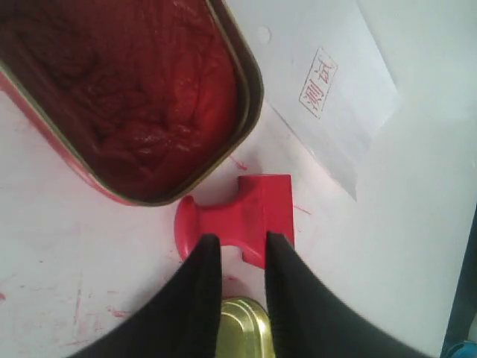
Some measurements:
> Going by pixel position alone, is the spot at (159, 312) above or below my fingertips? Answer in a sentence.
The spot at (159, 312) appears below the fingertips in the image.
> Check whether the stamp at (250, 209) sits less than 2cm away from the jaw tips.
No.
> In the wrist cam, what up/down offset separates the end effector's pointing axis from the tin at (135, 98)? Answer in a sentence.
The TCP, moving up or down in the tool frame to center on the tin at (135, 98), needs to go 4.6cm up.
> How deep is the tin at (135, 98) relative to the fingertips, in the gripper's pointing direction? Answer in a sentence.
The axial distance from the jaws to the tin at (135, 98) is 3.6cm.
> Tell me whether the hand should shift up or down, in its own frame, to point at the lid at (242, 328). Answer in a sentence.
In the end effector's frame, the vertical direction toward the lid at (242, 328) is down.
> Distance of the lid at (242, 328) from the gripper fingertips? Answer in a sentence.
Right now, the lid at (242, 328) is 7.0cm from the gripper tips.
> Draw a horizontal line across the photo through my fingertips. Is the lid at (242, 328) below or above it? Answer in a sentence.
The lid at (242, 328) appears below the fingertips in the photo.
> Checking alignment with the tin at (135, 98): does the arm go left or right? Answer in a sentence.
With respect to the fingers, the tin at (135, 98) is located on the left.
